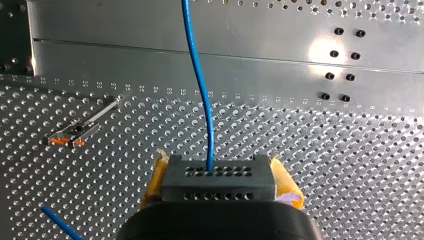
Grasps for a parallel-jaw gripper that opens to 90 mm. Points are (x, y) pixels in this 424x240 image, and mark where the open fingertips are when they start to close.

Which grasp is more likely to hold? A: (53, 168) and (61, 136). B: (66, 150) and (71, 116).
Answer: B

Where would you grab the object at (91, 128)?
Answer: [[71, 108], [75, 156]]

